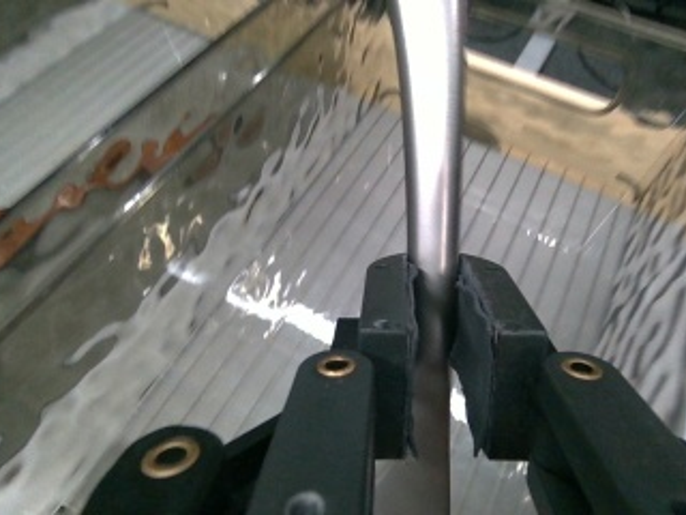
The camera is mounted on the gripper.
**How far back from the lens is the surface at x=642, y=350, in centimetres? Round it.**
Looks like 14 centimetres.

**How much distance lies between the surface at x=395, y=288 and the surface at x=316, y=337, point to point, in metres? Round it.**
roughly 0.11 metres

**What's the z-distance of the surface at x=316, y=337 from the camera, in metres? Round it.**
0.19 metres.

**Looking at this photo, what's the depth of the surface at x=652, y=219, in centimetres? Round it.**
19 centimetres.

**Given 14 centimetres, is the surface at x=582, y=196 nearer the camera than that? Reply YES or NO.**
NO

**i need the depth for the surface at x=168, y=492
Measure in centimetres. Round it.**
Estimated at 5 centimetres.

